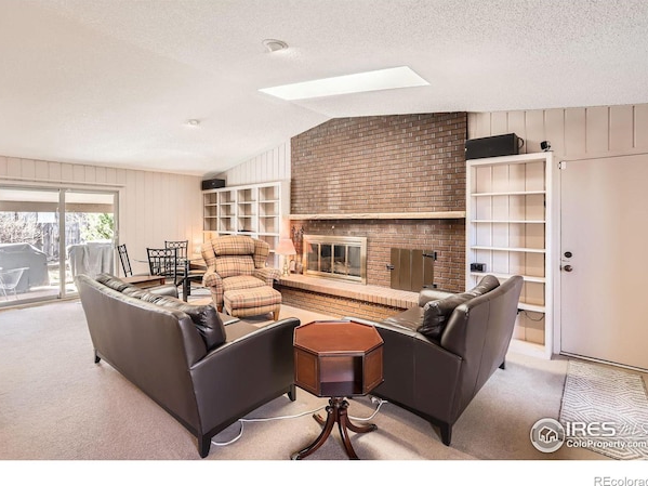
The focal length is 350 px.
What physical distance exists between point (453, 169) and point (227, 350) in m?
3.35

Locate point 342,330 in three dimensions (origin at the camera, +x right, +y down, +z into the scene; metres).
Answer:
(0.11, 0.51, 2.04)

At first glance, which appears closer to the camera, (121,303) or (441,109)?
(121,303)

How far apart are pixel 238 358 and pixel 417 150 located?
11.3ft

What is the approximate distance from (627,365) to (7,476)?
15.0 feet

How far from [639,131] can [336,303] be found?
3600 mm

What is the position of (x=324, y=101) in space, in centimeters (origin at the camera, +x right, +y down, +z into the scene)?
(0, -166, 413)

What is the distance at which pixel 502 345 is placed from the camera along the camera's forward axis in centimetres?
280

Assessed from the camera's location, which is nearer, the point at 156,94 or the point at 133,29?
the point at 133,29

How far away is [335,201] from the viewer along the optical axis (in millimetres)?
5333

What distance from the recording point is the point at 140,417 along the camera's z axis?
233 centimetres

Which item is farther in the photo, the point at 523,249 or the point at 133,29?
the point at 523,249

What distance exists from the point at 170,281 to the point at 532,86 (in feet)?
20.4

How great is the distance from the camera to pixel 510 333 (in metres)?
2.97

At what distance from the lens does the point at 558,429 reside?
2252 mm

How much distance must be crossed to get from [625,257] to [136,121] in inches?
213

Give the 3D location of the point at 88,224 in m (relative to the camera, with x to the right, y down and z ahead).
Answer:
(-4.02, -0.31, 5.90)

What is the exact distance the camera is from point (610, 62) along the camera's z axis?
90.0 inches

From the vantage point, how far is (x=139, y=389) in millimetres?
2653

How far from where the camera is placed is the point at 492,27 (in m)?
1.98

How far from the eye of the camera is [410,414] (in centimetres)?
240

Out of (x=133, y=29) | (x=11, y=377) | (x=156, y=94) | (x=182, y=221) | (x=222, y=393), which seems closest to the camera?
(x=222, y=393)

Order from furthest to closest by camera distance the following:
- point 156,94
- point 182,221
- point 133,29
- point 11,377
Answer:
point 182,221 > point 156,94 > point 11,377 > point 133,29
